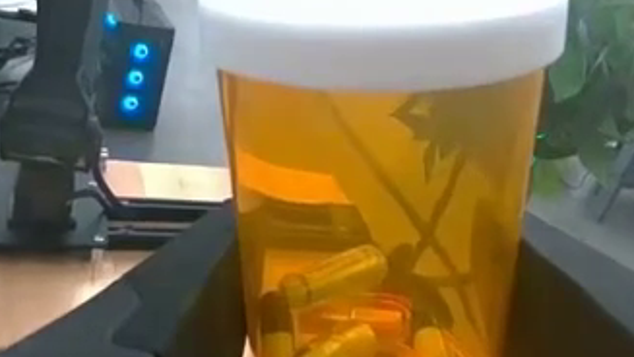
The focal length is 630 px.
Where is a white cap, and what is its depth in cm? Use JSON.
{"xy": [359, 26], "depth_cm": 6.7}
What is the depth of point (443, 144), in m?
0.07
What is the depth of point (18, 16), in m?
2.81
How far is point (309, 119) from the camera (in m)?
0.07
